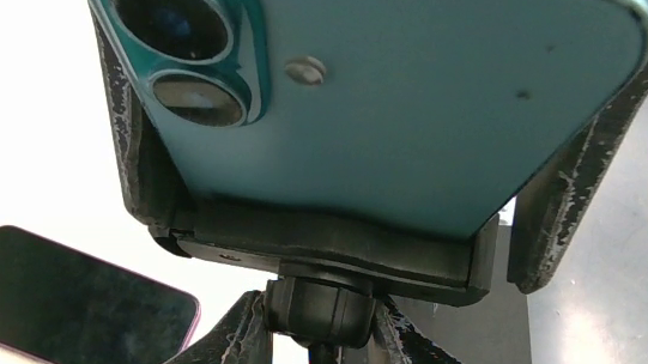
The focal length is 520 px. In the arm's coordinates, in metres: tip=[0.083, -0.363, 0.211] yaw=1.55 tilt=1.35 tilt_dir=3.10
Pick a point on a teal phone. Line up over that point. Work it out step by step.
Teal phone: pixel (368, 80)
Going straight down, the gripper lands at: (323, 305)
Error right in the image ≈ -0.003 m
Error up in the image ≈ 0.002 m
Image right, in the arm's axes = (cos(yaw), sin(yaw)) = (cos(1.55), sin(1.55)) = (0.021, 1.000)
Image up, in the arm's axes = (-sin(yaw), cos(yaw)) = (-1.000, 0.021)
Move = error right × image right + error up × image up = -0.003 × (0.021, 1.000) + 0.002 × (-1.000, 0.021) = (-0.002, -0.003) m
Goal = tip + move = (0.083, -0.363) + (-0.002, -0.003) = (0.081, -0.366) m
Distance to move = √((-0.002)² + (-0.003)²) = 0.004 m
Lined up to begin with (within 0.02 m)? 0.004 < 0.02, so yes
